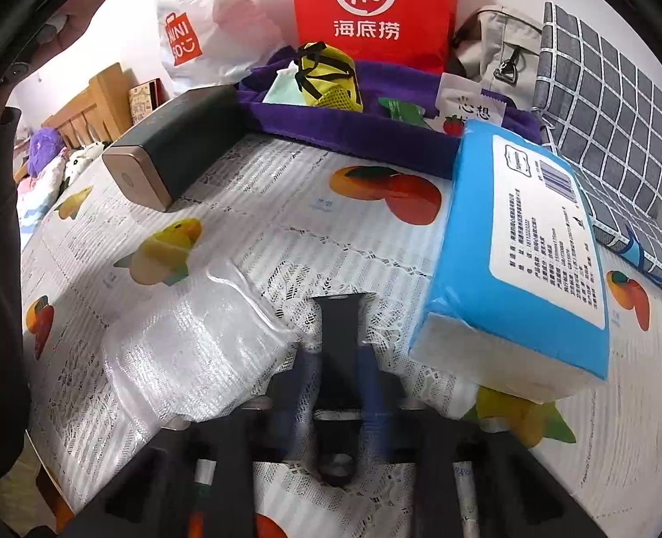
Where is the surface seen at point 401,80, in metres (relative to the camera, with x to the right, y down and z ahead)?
(0.096, -0.263, 0.300)

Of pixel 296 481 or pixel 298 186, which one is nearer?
pixel 296 481

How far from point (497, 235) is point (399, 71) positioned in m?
0.335

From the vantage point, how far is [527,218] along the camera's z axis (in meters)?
0.095

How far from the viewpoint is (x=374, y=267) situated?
15.4 centimetres

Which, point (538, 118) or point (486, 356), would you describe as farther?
point (538, 118)

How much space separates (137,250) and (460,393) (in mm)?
234

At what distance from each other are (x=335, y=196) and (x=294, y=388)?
0.455 feet

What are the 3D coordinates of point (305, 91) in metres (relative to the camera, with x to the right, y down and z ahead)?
(-0.026, -0.176, 0.227)

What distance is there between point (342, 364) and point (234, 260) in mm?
92

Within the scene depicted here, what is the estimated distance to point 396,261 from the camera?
156 millimetres

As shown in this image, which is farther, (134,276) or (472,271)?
(134,276)

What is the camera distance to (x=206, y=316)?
13.9 cm

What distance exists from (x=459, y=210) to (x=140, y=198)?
24.3 cm

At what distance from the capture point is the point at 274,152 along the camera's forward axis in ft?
0.739

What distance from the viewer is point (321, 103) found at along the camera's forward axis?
22.9 centimetres

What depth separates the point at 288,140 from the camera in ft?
0.784

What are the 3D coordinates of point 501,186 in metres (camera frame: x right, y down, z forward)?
(0.080, -0.040, 0.106)

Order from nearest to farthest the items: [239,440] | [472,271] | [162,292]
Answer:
[239,440] → [472,271] → [162,292]

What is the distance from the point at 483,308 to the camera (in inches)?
2.98

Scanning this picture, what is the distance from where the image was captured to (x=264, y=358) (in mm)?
126

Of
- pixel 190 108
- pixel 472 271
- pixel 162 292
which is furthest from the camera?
pixel 190 108

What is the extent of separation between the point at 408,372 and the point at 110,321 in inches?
7.50
